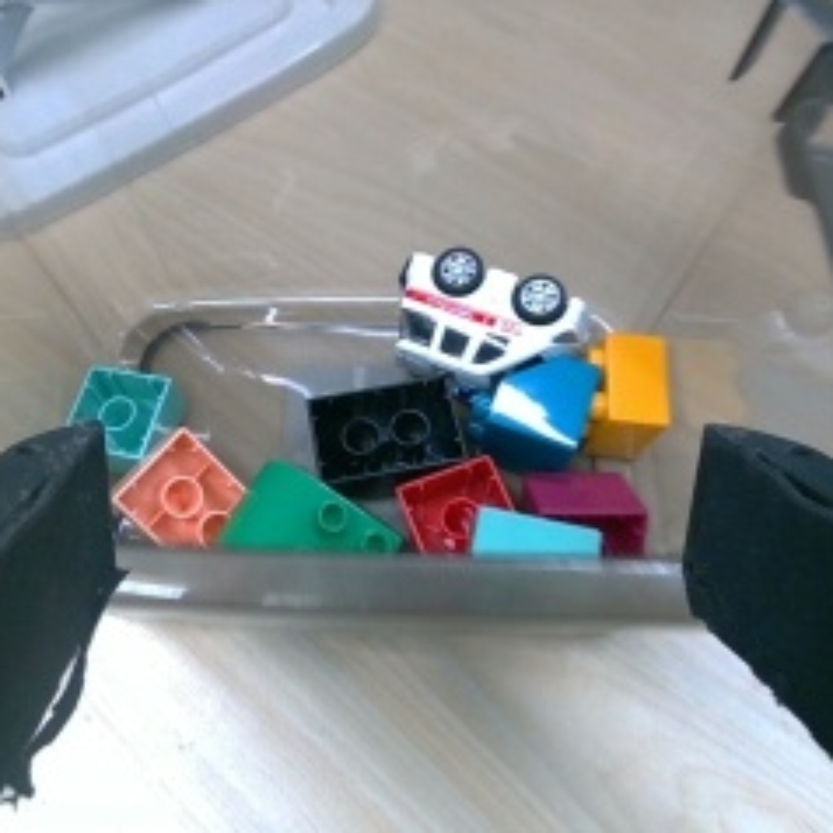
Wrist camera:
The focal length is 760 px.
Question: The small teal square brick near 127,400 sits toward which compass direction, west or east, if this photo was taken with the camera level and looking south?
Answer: East

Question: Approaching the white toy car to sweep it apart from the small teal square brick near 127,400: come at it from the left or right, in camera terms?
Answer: Left

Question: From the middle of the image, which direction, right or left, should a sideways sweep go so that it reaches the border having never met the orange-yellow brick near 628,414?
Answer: Left

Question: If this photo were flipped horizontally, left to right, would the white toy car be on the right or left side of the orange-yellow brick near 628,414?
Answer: Right

